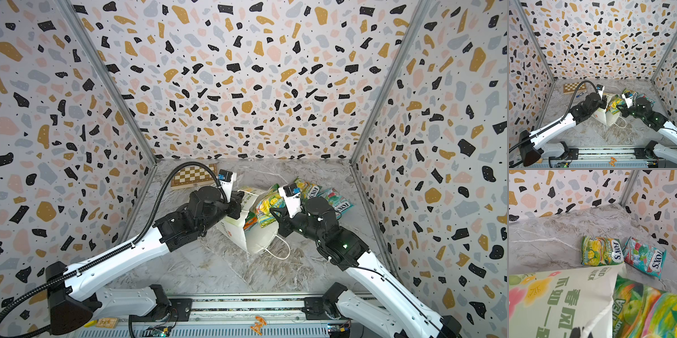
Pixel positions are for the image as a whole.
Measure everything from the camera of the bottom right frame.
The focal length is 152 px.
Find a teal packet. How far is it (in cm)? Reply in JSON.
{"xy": [644, 257], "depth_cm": 53.2}
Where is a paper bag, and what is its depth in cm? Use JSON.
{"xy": [532, 308], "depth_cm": 18.9}
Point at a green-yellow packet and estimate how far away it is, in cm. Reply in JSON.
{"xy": [601, 251], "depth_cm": 51.0}
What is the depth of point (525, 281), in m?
0.253
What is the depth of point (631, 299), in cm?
15.7
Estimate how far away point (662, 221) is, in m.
0.694
